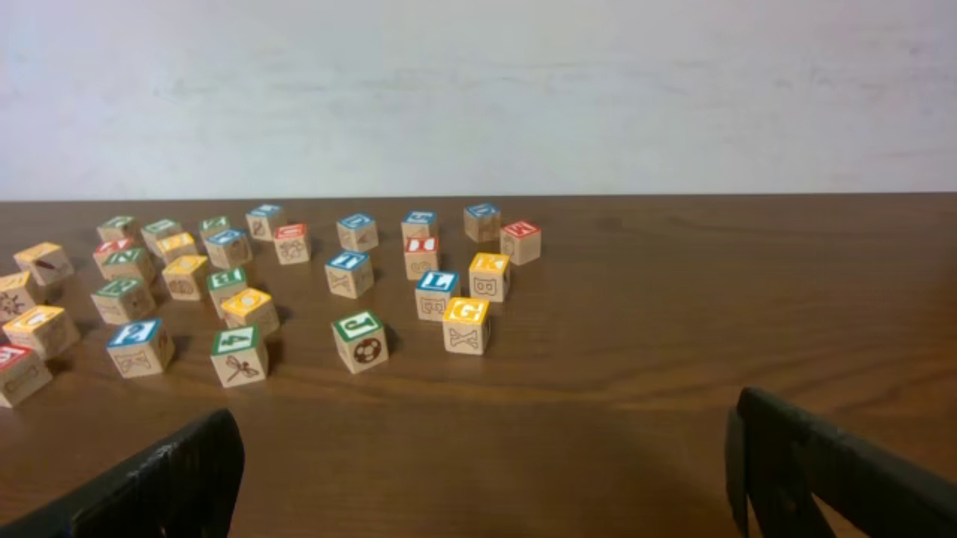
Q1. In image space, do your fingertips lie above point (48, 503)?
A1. Yes.

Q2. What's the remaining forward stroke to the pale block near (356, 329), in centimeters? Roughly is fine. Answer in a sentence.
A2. Along the gripper's pointing direction, the pale block near (356, 329) lies ahead of the fingertips by 22 cm.

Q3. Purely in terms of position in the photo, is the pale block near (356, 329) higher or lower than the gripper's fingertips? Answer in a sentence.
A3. The pale block near (356, 329) is higher in the photo.

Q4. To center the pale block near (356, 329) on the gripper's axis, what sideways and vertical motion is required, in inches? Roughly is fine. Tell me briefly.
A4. Go 3 in to the left and 4 in down.

